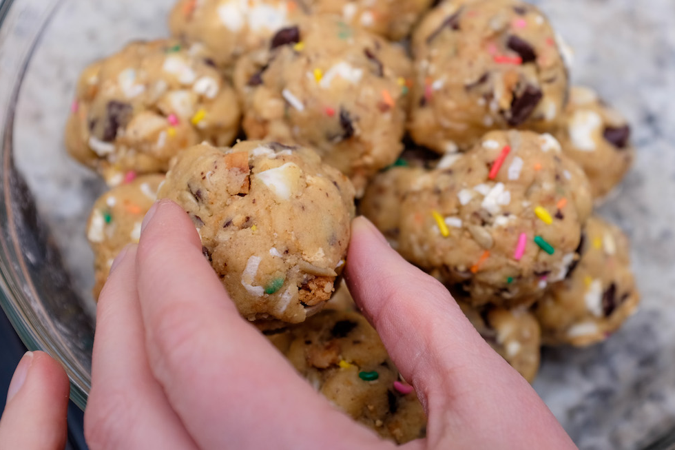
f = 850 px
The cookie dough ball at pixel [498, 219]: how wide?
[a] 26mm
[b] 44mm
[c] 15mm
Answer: b
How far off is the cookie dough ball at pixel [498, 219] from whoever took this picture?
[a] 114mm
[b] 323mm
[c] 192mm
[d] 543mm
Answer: c
